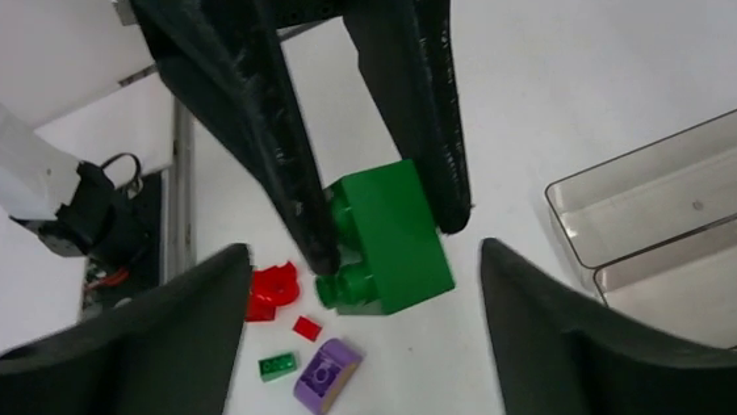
[request] If you numbered the green lego at (394, 269) and the small green brick at (277, 365) from left to right, which would get number 1: the green lego at (394, 269) or the small green brick at (277, 365)?
[reply] The small green brick.
[request] Reading the photo row by row from the bottom, which of the green lego at (394, 269) or the small green brick at (277, 365) would you reach first?
[reply] The small green brick.
[request] Were this image turned on its side clockwise, would the green lego at (394, 269) be shown above or below the small green brick at (277, 365)?
[reply] Below.
